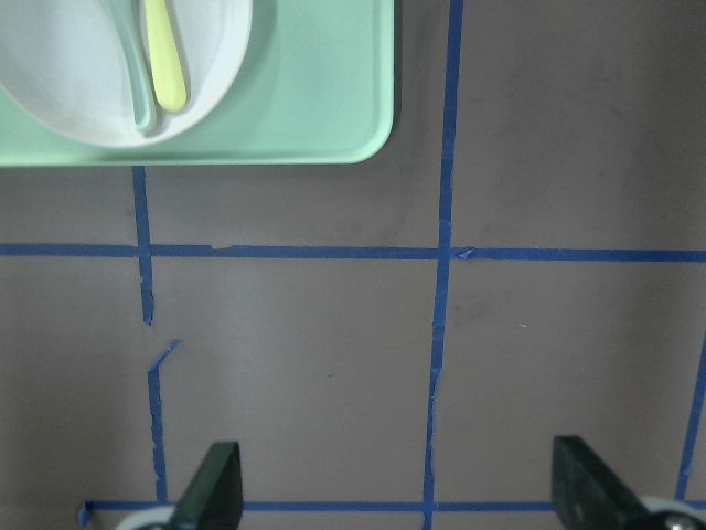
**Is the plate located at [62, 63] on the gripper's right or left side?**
Left

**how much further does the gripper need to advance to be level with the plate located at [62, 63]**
236 mm

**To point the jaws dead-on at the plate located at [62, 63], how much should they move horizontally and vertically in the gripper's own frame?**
Left by 231 mm, up by 185 mm

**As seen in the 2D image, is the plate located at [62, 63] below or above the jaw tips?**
Above

